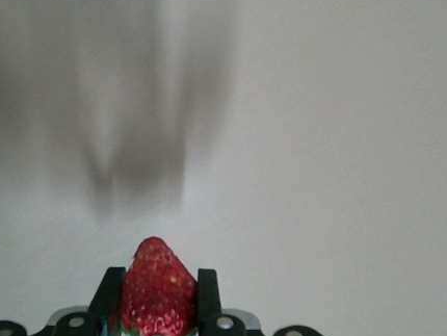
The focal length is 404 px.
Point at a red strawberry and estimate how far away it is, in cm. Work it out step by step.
Position in the image: (159, 291)
Opposite edges: (121, 293), (197, 293)
Apparent size = 197 - 121 = 76 px
Actual size ~ 2.6 cm
Distance = focal length * actual size / apparent size = 404 * 2.6 / 76 = 13.8 cm
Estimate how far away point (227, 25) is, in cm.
16.8
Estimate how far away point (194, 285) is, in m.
0.143
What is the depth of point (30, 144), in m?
0.172
